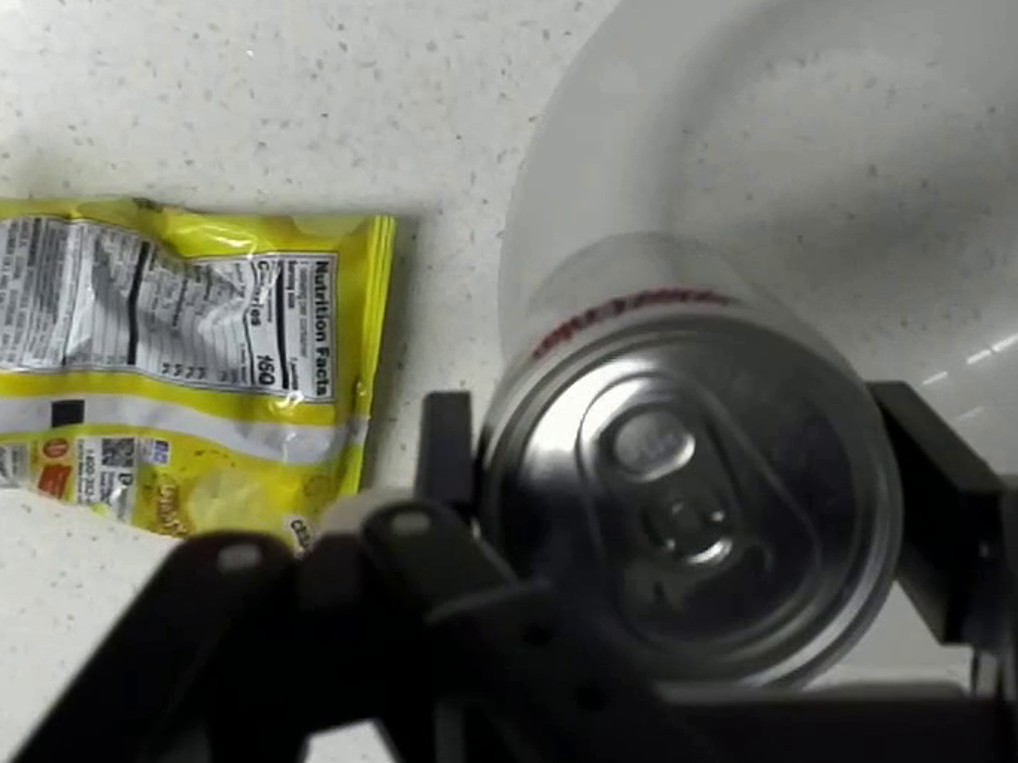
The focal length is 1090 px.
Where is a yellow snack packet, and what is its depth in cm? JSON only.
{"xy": [146, 358], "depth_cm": 32.0}
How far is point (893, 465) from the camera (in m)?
0.144
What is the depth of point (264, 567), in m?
0.115
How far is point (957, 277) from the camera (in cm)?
34.0
